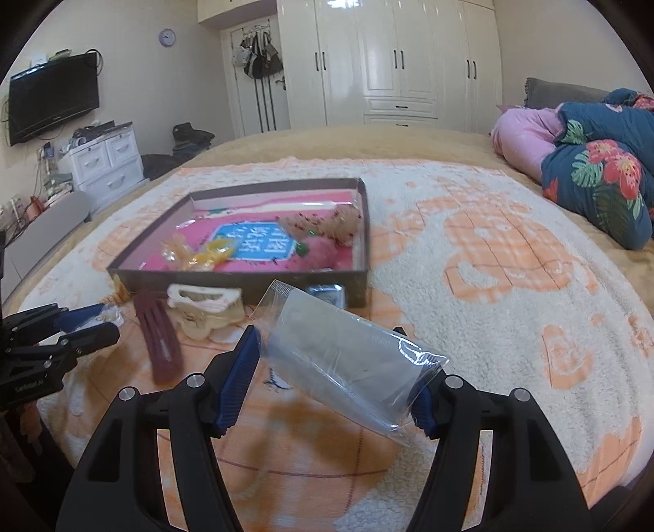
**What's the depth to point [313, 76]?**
About 203.7 centimetres from the camera.

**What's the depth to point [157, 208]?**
About 46.3 centimetres from the camera.

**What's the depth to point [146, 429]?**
About 5.1 centimetres from the camera.

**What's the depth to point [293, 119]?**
About 235.8 centimetres from the camera.

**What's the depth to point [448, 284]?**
About 20.7 centimetres from the camera.

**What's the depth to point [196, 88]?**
About 201.3 centimetres from the camera.

